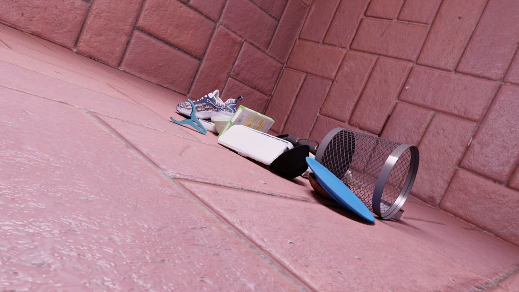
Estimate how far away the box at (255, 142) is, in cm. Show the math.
Endpoints: (217, 139), (293, 147)
True size ≈ 22.6 cm
Size in pixels = √((293 − 217)² + (147 − 139)²) = 76 px
Focal length ≈ 370 px
Depth = focal length × true size ÷ size in pixels = 370 × 22.6 ÷ 76 = 110.0 cm
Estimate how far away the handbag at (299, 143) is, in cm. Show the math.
Endpoints: (276, 136), (316, 152)
True size ≈ 17.8 cm
Size in pixels = √((316 − 276)² + (152 − 136)²) = 43 px
Depth = focal length × true size ÷ size in pixels = 370 × 17.8 ÷ 43 = 153.2 cm
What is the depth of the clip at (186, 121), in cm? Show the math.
Endpoints: (187, 98), (204, 134)
True size ≈ 12.2 cm
Size in pixels = √((204 − 187)² + (134 − 98)²) = 40 px
Depth = focal length × true size ÷ size in pixels = 370 × 12.2 ÷ 40 = 112.8 cm
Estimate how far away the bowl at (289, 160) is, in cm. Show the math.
Endpoints: (269, 168), (309, 148)
True size ≈ 12.1 cm
Size in pixels = √((309 − 269)² + (168 − 148)²) = 45 px
Depth = focal length × true size ÷ size in pixels = 370 × 12.1 ÷ 45 = 99.5 cm
